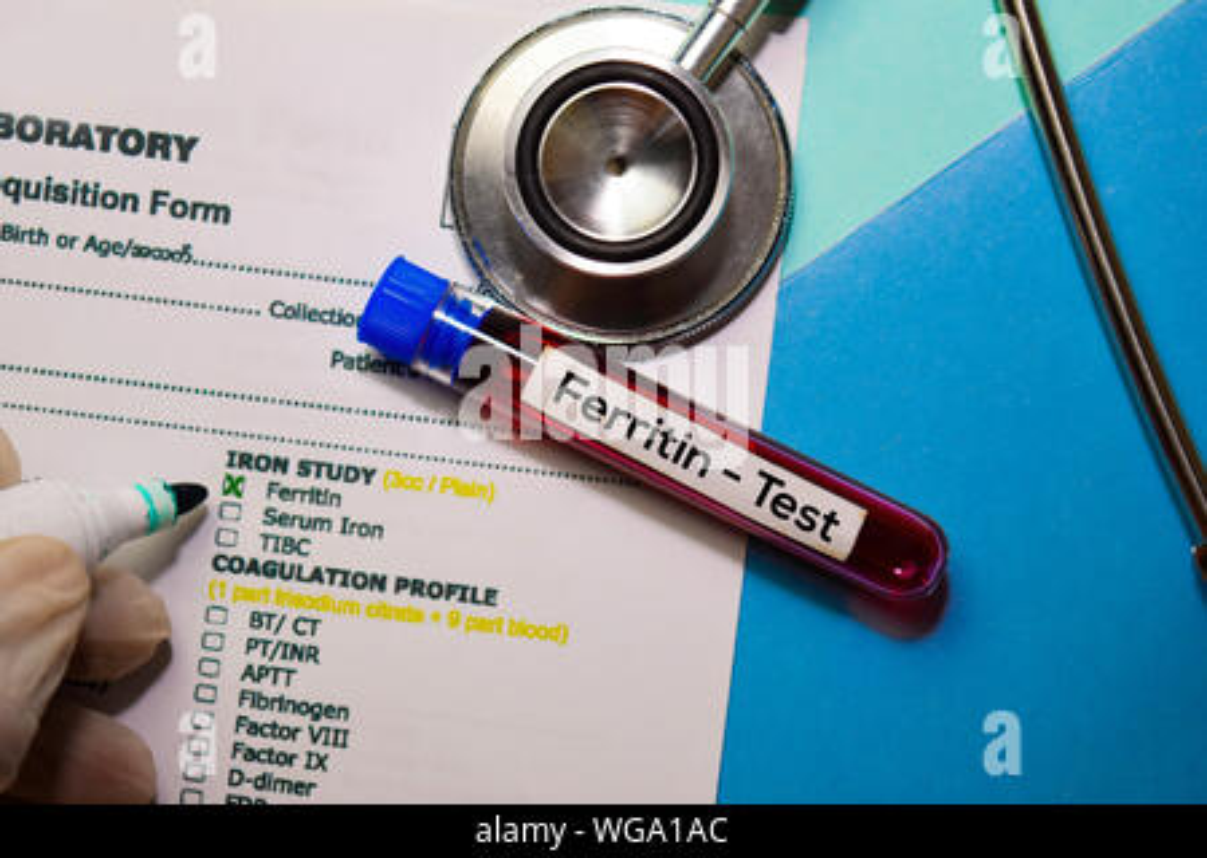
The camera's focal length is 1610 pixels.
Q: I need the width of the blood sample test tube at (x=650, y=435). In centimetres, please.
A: The blood sample test tube at (x=650, y=435): about 1.2 centimetres.
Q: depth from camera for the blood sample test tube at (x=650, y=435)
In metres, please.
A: It's about 0.214 metres away.
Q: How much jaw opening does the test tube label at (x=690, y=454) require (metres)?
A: Something like 0.008 metres.
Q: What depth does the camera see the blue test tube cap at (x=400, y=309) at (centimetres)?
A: About 21.3 centimetres from the camera.
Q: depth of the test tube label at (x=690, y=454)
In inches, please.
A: It's about 8.4 inches away.
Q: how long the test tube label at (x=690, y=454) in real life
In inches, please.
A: I'd put the test tube label at (x=690, y=454) at 1.9 inches.
